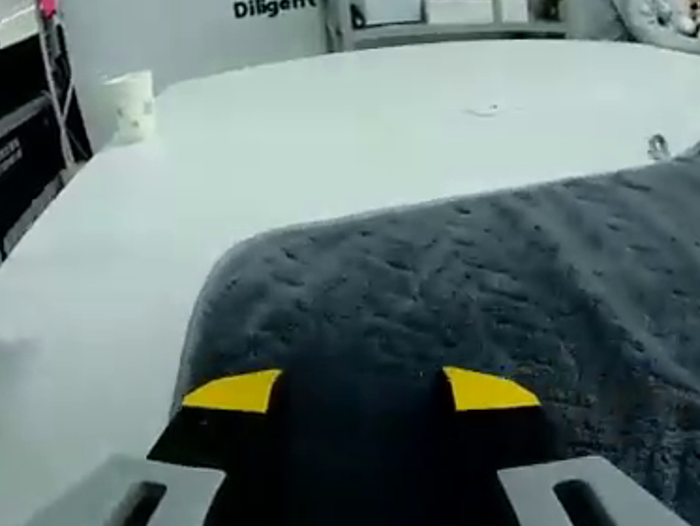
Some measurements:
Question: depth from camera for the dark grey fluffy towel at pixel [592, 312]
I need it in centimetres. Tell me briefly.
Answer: Maybe 14.2 centimetres.

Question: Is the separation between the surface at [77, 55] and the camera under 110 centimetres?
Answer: no

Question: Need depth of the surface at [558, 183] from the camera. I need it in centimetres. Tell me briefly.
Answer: Looks like 23.2 centimetres.

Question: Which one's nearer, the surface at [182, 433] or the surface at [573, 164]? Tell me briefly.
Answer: Closer: the surface at [182, 433]

